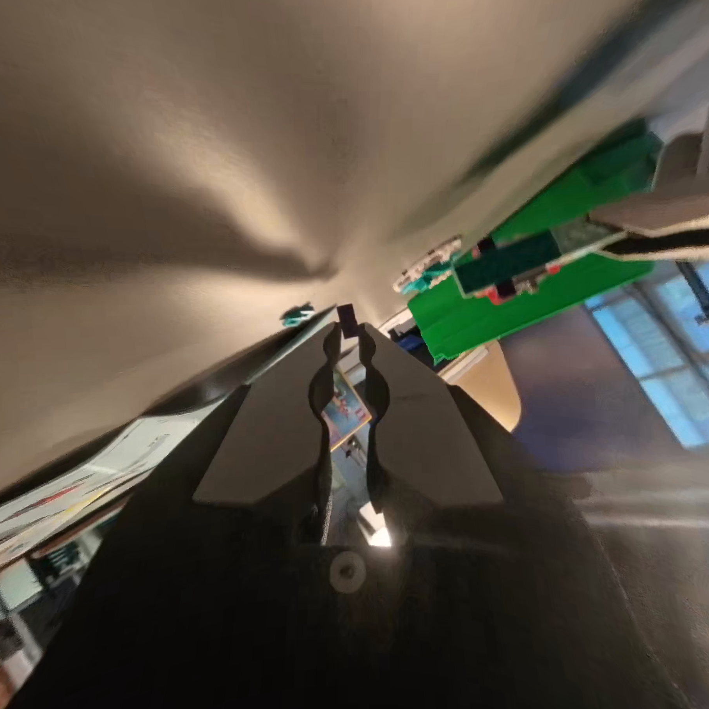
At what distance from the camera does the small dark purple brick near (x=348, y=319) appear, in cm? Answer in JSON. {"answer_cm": 15.2}
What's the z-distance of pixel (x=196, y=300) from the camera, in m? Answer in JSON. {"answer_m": 0.086}
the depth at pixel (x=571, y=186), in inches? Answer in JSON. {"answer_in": 10.2}
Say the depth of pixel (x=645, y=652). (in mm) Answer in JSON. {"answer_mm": 46}
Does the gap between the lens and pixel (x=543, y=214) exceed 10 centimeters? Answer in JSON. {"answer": true}
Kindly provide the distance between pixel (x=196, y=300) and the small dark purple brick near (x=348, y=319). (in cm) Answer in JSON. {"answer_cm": 7.7}
